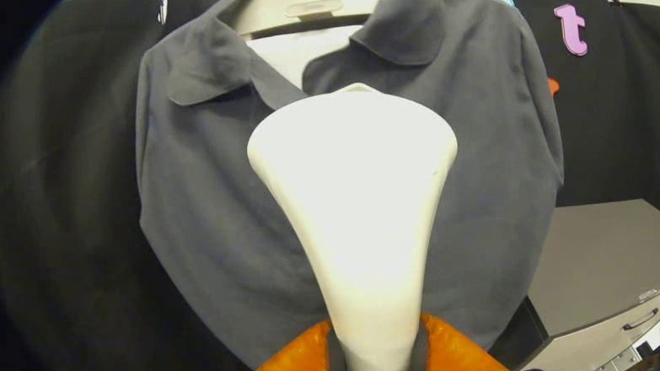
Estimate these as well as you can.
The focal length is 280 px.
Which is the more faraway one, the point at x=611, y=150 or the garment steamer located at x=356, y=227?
That would be the point at x=611, y=150.
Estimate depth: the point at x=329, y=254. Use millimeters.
Approximately 111 mm.
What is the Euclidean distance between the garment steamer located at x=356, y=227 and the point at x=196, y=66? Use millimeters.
Around 223 mm.
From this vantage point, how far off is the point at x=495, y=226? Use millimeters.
The point at x=495, y=226 sits about 237 mm away.
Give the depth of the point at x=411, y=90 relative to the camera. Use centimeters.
About 21.1 cm.
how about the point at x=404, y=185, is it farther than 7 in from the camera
No.
